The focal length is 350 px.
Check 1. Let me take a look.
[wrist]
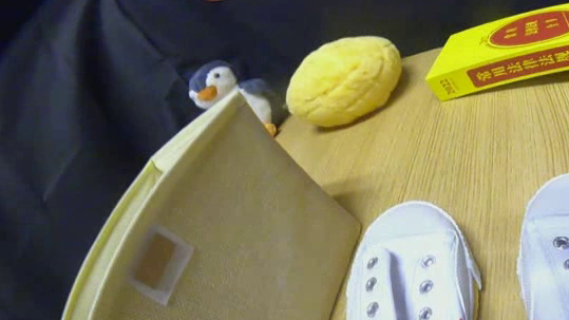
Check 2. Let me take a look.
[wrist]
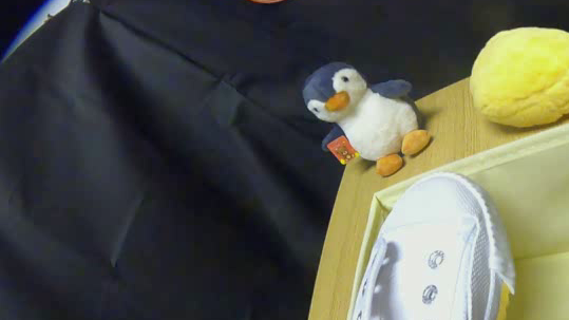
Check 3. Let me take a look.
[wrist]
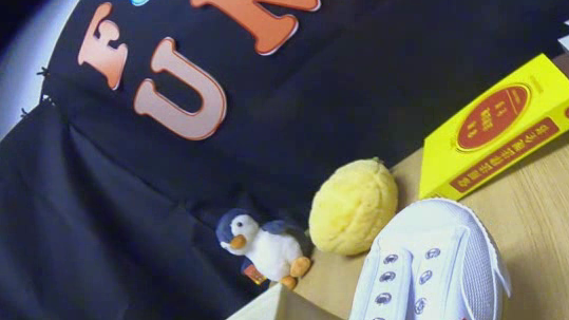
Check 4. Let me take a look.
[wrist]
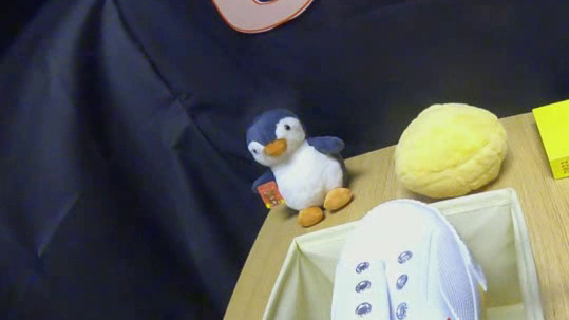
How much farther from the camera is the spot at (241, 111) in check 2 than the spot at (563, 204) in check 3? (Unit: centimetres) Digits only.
67.8
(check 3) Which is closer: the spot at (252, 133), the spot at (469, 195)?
spot at (469, 195)
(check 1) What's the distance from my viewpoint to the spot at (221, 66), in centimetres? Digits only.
61.0
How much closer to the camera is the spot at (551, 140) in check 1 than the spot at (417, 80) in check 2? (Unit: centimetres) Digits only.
49.0
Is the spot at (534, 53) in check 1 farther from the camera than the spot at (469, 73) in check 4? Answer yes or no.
No.
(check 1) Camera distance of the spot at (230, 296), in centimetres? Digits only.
19.1
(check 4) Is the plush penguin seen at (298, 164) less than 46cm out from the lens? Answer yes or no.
No.
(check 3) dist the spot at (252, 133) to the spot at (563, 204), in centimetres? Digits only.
72.1
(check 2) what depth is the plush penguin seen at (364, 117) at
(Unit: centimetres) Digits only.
53.2
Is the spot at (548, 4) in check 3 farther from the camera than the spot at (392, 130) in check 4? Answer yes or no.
No.
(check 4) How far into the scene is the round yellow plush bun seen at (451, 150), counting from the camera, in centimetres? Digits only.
41.5
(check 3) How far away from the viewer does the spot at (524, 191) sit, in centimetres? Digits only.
33.9
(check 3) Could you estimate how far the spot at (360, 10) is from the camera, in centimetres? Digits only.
58.9
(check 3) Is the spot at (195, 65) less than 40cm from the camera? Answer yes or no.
No.
